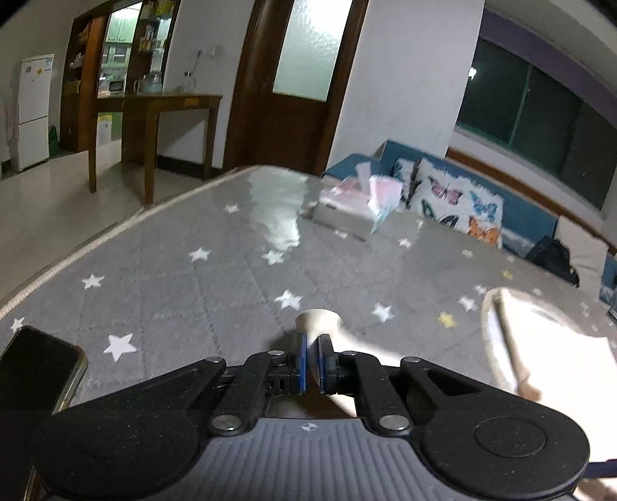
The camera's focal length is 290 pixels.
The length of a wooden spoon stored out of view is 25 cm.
<question>The spot at pixel column 474, row 229 from the garment at pixel column 540, row 347, distance? (in centimeters) Answer in JSON.</question>
<answer>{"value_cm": 125}</answer>
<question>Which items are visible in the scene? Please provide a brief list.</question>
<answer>Phone, cream fabric, tissue box, cushions, sofa, wooden table, door, refrigerator, window</answer>
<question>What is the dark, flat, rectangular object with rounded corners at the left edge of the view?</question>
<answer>It appears to be a smartphone.</answer>
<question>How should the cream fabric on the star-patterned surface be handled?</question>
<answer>It should be pinched gently at a raised fold or edge and lifted slowly to avoid snagging or dragging it.</answer>
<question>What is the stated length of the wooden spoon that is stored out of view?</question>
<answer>25 cm</answer>
